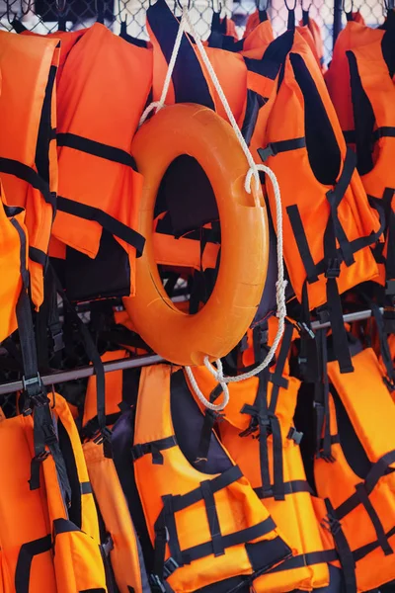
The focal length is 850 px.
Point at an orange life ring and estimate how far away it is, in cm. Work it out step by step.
Position in the image: (234, 238)
Edge pixels: (197, 106), (202, 361)
Span in the image = sqrt((202 - 197)**2 + (361 - 106)**2) = 255 px
Physical span ~ 64.1 cm
Distance from the camera = focal length * physical span / span in the image = 850 * 64.1 / 255 = 213.7 cm
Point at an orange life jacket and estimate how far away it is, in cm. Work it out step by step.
Position in the image: (324, 179)
Edge pixels: (288, 31), (348, 366)
Span in the image = sqrt((348 - 288)**2 + (366 - 31)**2) = 340 px
Physical span ~ 101.4 cm
Distance from the camera = focal length * physical span / span in the image = 850 * 101.4 / 340 = 253.5 cm
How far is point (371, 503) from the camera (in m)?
2.816
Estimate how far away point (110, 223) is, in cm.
229.5
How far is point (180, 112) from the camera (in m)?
2.206
